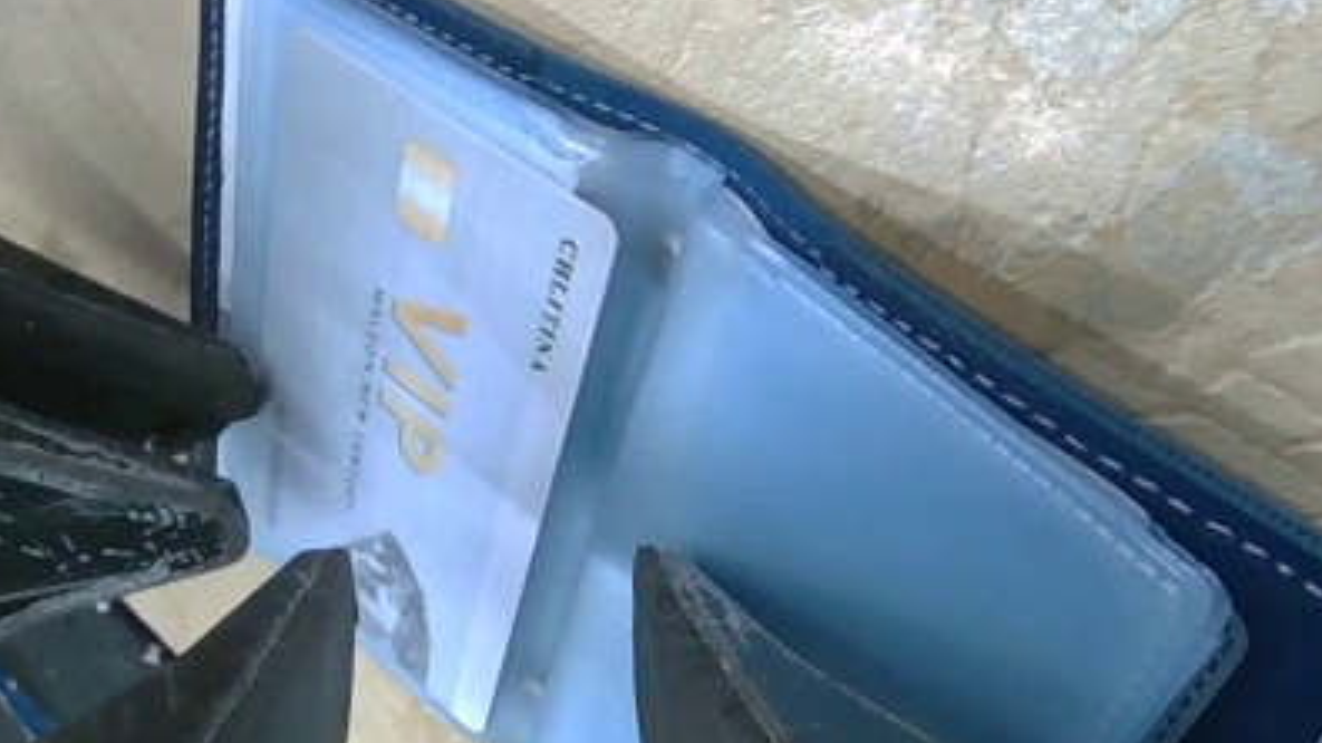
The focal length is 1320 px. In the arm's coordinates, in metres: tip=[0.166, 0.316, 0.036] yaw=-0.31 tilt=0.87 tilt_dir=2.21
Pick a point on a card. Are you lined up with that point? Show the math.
Card: pixel (456, 386)
Spot straight below the gripper: (569, 536)
Error right in the picture ≈ -0.016 m
Error up in the picture ≈ 0.015 m
Picture right, in the arm's axes = (cos(yaw), sin(yaw)) = (cos(-0.31), sin(-0.31)) = (0.952, -0.305)
Picture up, in the arm's axes = (-sin(yaw), cos(yaw)) = (0.305, 0.952)
Move = error right * picture right + error up * picture up = -0.016 * (0.952, -0.305) + 0.015 * (0.305, 0.952) = (-0.011, 0.019) m
New position = tip + move = (0.166, 0.316) + (-0.011, 0.019) = (0.155, 0.335) m
Distance to move = sqrt((-0.011)^2 + 0.019^2) = 0.022 m
Lined up (within 0.02 m)? 0.022 >= 0.02, so no
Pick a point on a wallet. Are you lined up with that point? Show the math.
Wallet: pixel (1310, 640)
Spot straight below the gripper: (569, 536)
Error right in the picture ≈ 0.076 m
Error up in the picture ≈ 0.016 m, after correcting for the viewing angle (in raw pixels, the point is below the landing spot)
Picture right, in the arm's axes = (cos(yaw), sin(yaw)) = (cos(-0.31), sin(-0.31)) = (0.952, -0.305)
Picture up, in the arm's axes = (-sin(yaw), cos(yaw)) = (0.305, 0.952)
Move = error right * picture right + error up * picture up = 0.076 * (0.952, -0.305) + 0.016 * (0.305, 0.952) = (0.077, -0.008) m
New position = tip + move = (0.166, 0.316) + (0.077, -0.008) = (0.243, 0.308) m
Distance to move = sqrt(0.077^2 + (-0.008)^2) = 0.077 m
Lined up (within 0.02 m)? 0.077 >= 0.02, so no
